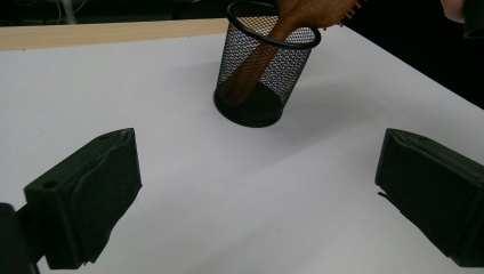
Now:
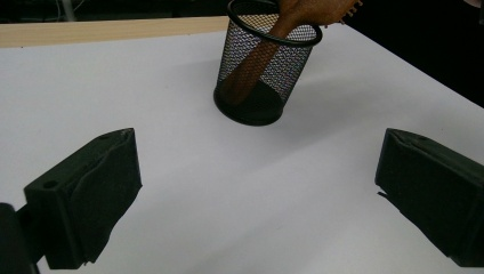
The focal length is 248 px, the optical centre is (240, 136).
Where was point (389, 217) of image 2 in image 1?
[389, 218]
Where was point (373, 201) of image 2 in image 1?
[373, 202]
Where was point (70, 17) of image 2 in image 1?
[71, 19]
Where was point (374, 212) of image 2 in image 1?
[374, 213]
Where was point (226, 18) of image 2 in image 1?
[226, 21]
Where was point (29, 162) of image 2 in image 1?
[30, 164]
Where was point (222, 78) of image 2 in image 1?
[221, 80]
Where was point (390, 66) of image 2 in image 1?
[390, 68]
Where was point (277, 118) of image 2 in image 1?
[277, 119]
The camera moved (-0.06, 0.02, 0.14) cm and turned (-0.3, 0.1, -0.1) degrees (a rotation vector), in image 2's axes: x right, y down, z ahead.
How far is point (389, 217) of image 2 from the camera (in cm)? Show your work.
Same point in image 1: (389, 218)
Lens distortion: small
Without the rotation = (389, 218) rotated by (0.3, -0.1, 0.1) degrees = (388, 217)
Disparity in x = 388 - 389 = -1 px, too small to triangulate
Estimated depth: about 22.3 cm
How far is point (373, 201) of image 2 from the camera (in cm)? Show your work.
Same point in image 1: (373, 202)
Lens distortion: small
Without the rotation = (373, 202) rotated by (0.3, -0.1, 0.1) degrees = (372, 201)
Disparity in x = 372 - 373 = -1 px, too small to triangulate
Estimated depth: about 23.1 cm
